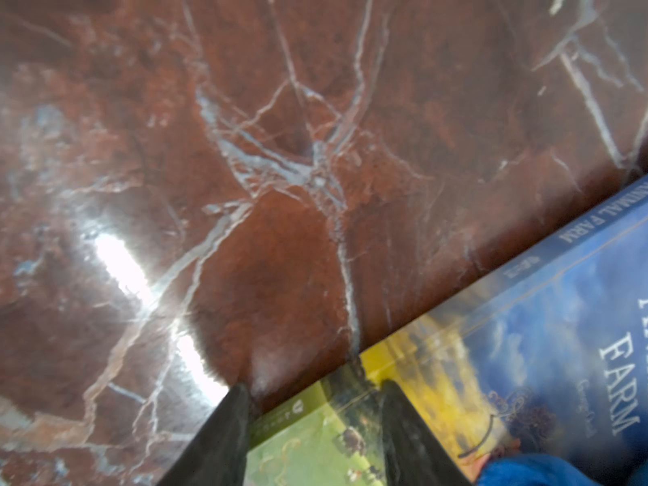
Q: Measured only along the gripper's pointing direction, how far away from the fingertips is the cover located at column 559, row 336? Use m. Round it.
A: 0.01 m
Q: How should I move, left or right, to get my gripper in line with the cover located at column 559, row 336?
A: right
